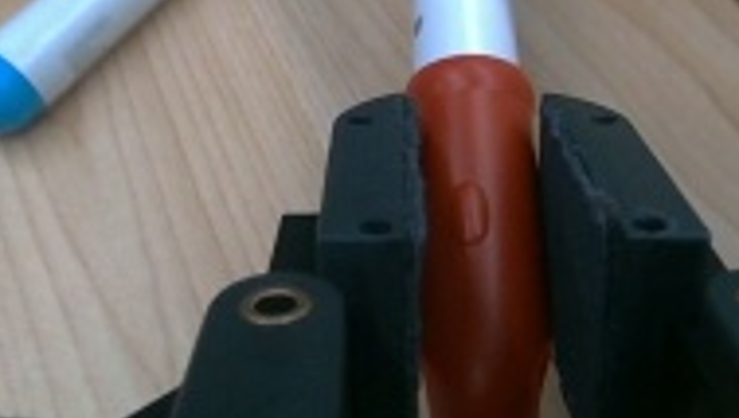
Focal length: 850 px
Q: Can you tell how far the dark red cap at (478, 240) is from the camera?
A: 94 mm
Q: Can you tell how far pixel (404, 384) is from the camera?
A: 78 mm
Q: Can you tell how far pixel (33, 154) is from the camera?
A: 150 mm
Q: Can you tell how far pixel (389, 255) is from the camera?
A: 74 mm
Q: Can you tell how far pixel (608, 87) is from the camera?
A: 156 mm
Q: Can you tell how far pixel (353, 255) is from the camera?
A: 74 mm
